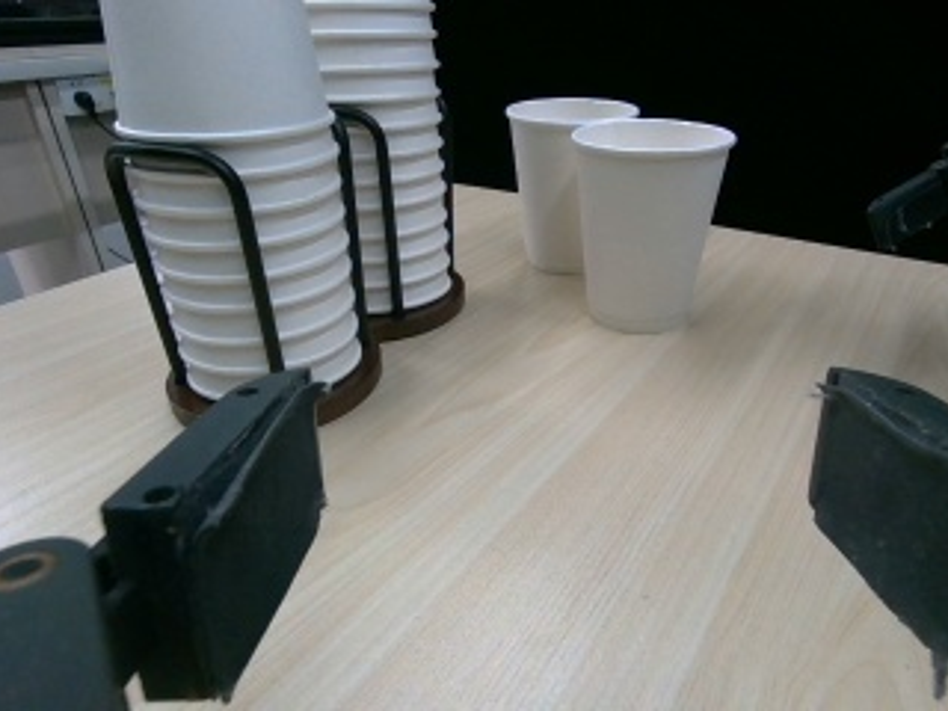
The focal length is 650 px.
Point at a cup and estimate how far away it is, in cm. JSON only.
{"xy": [653, 161], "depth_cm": 32.2}
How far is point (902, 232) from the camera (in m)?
0.336
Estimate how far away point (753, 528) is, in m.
0.245
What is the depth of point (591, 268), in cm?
37.9
